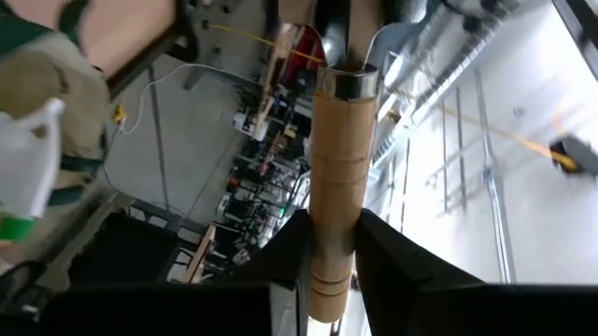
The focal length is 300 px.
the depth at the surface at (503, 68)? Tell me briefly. From the viewpoint of this photo, the surface at (503, 68) is 345.4 centimetres away.
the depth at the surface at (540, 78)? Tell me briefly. From the viewpoint of this photo, the surface at (540, 78) is 291.5 centimetres away.
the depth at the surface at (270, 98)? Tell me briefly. From the viewpoint of this photo, the surface at (270, 98) is 292.0 centimetres away.
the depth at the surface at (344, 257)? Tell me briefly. From the viewpoint of this photo, the surface at (344, 257) is 10.0 centimetres away.
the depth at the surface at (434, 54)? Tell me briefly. From the viewpoint of this photo, the surface at (434, 54) is 376.8 centimetres away.
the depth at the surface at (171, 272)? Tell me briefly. From the viewpoint of this photo, the surface at (171, 272) is 256.3 centimetres away.
